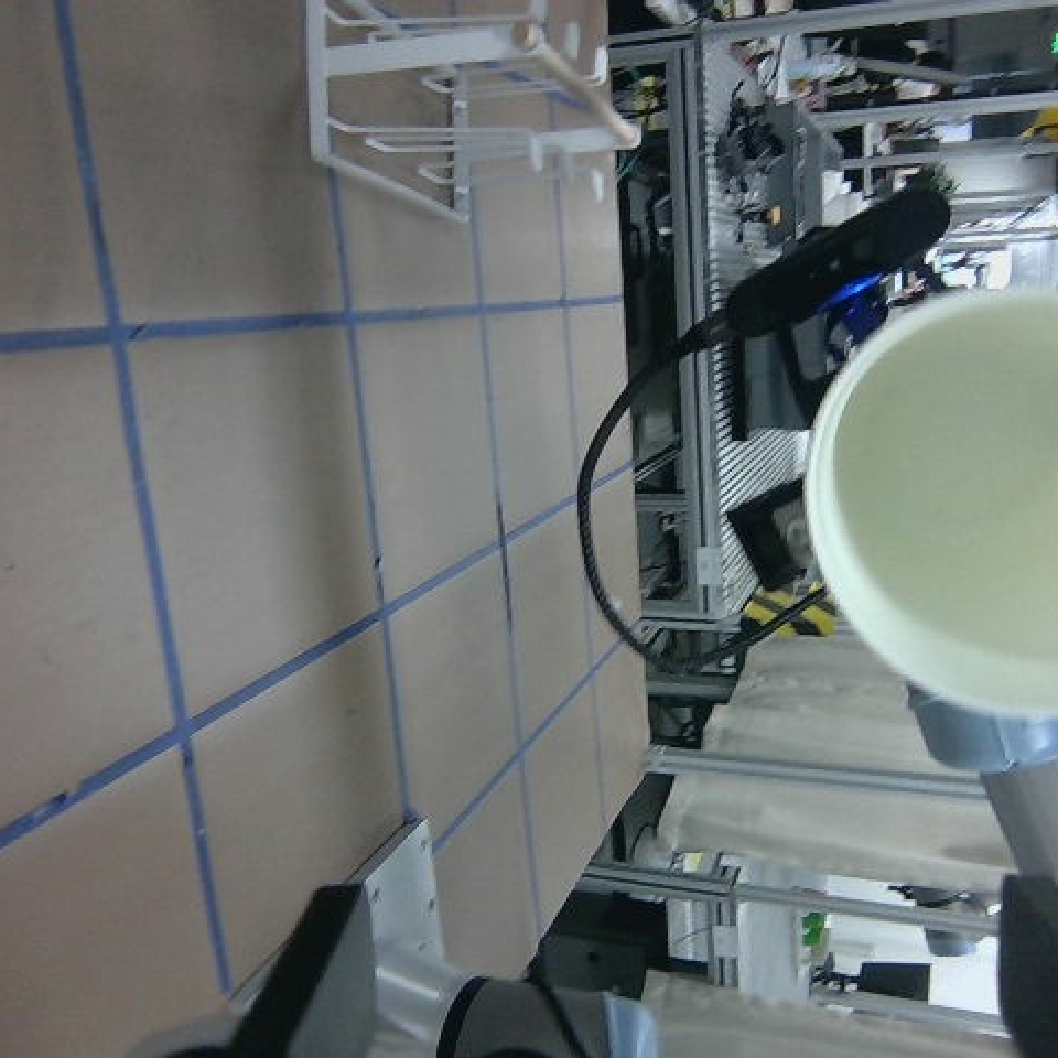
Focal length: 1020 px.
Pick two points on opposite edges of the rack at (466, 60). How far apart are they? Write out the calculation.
Actual size ≈ 24.1 cm
Edges: (309, 110), (613, 110)
Apparent size = 613 - 309 = 304 px
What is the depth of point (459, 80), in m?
0.916
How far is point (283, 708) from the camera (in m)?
0.720
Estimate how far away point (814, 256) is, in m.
0.385
